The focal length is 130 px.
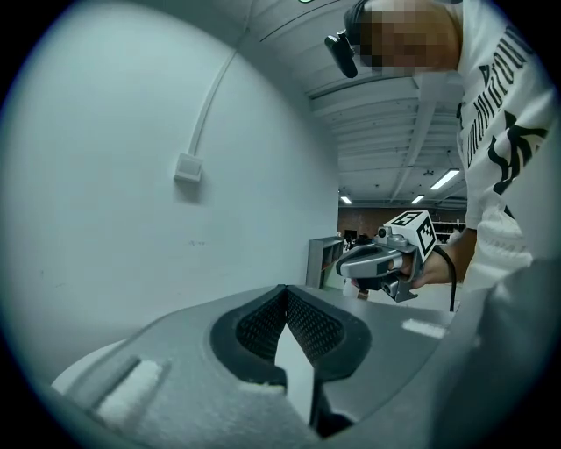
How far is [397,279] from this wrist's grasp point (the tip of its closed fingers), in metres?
0.212

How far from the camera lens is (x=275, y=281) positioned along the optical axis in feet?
2.834

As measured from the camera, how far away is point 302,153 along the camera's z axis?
3.472 ft

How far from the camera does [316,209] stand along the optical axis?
1308 millimetres

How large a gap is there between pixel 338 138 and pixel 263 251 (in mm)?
2217

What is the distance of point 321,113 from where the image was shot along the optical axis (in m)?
1.185

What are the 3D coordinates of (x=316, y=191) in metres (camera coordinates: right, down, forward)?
(0.339, -0.322, 1.293)

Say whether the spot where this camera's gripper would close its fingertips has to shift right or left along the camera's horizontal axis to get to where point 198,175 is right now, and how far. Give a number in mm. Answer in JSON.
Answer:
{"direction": "left", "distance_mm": 305}

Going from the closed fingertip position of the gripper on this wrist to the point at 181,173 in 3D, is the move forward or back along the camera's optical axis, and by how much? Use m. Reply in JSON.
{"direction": "forward", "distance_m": 0.252}

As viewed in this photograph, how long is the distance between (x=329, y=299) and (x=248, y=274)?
67.4cm

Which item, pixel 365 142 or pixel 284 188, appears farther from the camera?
pixel 365 142

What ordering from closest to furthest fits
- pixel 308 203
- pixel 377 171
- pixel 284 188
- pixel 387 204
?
1. pixel 284 188
2. pixel 308 203
3. pixel 377 171
4. pixel 387 204

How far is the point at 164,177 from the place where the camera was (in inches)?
13.72

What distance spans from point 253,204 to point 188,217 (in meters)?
0.329

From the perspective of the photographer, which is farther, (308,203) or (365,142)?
(365,142)

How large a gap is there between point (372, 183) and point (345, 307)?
14.930ft

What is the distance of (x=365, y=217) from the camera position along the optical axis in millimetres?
4862

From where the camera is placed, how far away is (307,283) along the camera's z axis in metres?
1.222

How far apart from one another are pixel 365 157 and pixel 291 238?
100.36 inches

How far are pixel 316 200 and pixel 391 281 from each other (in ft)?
3.912

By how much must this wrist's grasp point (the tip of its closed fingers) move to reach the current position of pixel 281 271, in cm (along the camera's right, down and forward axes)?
(-1.2, 29.0, 80.1)

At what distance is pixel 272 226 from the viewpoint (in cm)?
80.3

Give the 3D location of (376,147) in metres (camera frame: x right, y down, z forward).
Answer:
(1.686, -1.360, 1.888)

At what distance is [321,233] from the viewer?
1.469 m

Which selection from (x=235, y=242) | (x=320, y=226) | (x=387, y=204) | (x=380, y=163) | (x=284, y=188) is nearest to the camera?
(x=235, y=242)

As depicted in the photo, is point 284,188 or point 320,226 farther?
point 320,226

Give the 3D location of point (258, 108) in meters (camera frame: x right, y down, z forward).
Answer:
(-0.144, -0.684, 0.632)
